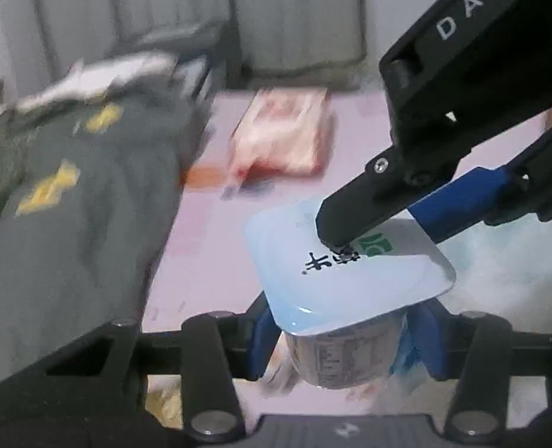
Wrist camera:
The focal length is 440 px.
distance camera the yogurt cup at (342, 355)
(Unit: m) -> 0.136
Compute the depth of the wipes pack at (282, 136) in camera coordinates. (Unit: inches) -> 21.1
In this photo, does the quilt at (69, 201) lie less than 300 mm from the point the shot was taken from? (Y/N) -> N
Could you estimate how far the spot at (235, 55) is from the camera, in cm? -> 214.1
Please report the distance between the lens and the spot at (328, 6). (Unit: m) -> 2.178
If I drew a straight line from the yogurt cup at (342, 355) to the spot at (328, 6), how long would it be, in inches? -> 94.0
